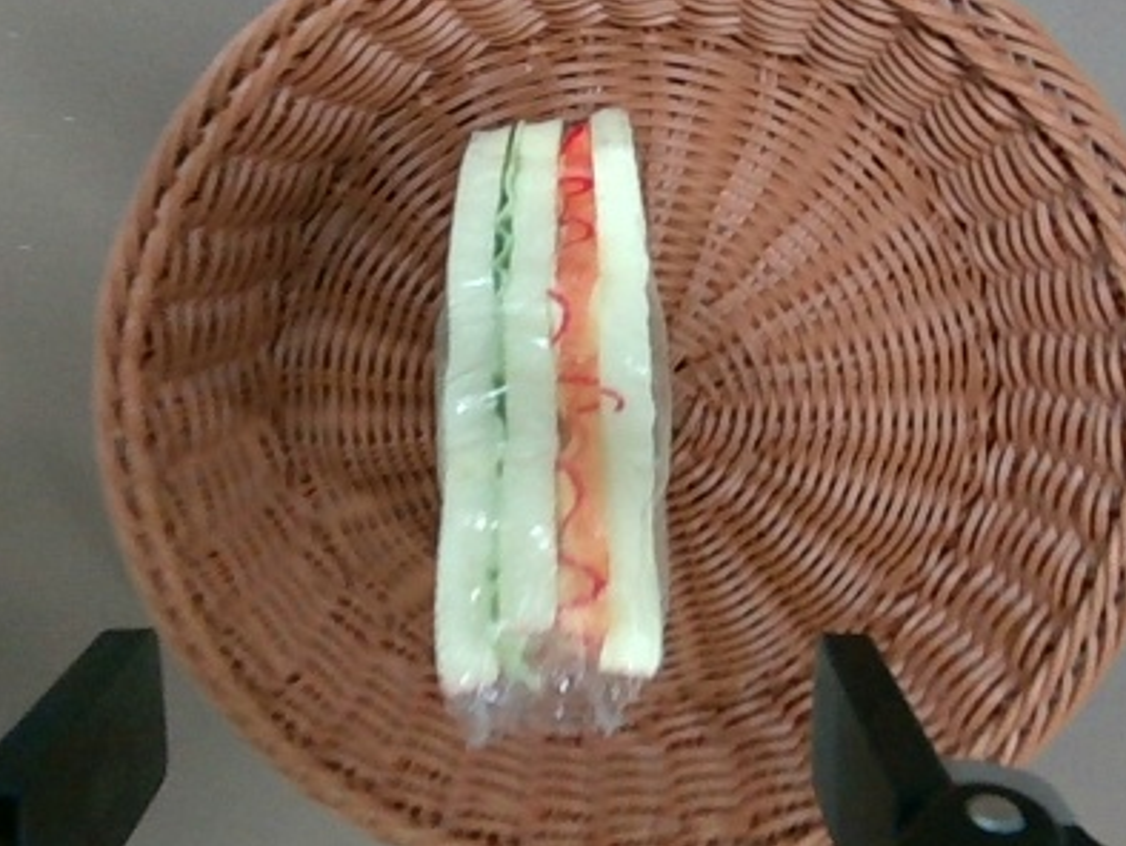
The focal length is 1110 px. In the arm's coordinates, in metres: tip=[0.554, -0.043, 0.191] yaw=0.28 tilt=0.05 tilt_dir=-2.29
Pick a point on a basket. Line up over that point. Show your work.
Basket: pixel (915, 398)
Spot straight below the gripper: (538, 458)
Error right in the picture ~ 0.107 m
Error up in the picture ~ -0.012 m (as if seen from straight overhead; perspective puts the point's pixel above the landing spot)
Picture right, in the arm's axes = (cos(yaw), sin(yaw)) = (cos(0.28), sin(0.28)) = (0.961, 0.276)
Picture up, in the arm's axes = (-sin(yaw), cos(yaw)) = (-0.276, 0.961)
Move = error right * picture right + error up * picture up = 0.107 * (0.961, 0.276) + (-0.012) * (-0.276, 0.961) = (0.106, 0.018) m
Target = tip + move = (0.554, -0.043) + (0.106, 0.018) = (0.660, -0.025) m
Length of the move = sqrt(0.106**2 + 0.018**2) = 0.108 m
Already lined up (within 0.02 m)? 0.108 >= 0.02, so no
